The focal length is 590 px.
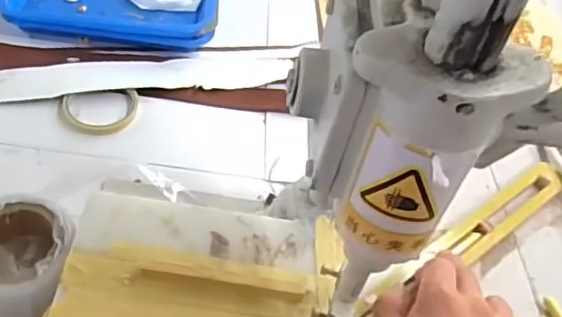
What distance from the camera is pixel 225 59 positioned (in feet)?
2.452

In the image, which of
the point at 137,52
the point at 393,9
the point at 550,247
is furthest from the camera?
the point at 137,52

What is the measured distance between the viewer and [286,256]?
52.1 centimetres

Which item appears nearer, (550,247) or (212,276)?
(212,276)

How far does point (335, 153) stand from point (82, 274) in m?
0.247

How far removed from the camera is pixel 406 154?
1.003 feet

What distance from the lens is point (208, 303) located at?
476mm

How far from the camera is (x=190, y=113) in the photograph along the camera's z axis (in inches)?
26.71

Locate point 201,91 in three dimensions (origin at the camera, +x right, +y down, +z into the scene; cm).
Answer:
(-9.8, -8.1, 70.2)

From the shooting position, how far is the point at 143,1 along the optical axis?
762 mm

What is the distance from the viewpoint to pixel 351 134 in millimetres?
327

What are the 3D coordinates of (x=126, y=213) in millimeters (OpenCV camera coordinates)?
(-137, 46, 514)

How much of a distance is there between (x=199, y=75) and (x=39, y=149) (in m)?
0.212

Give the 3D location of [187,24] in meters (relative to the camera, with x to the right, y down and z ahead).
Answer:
(-0.124, -0.176, 0.752)

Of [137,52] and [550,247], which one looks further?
[137,52]

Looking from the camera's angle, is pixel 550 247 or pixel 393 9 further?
pixel 550 247

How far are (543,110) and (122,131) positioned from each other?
0.432 m

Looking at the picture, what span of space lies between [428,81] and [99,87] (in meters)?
0.492

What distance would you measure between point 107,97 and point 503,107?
49.4 cm

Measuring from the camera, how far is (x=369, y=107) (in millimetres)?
311

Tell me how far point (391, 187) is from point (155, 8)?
1.752 ft

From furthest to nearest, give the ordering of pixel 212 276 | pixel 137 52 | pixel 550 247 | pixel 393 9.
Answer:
pixel 137 52 > pixel 550 247 > pixel 212 276 > pixel 393 9

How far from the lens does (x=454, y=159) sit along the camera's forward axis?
302 millimetres
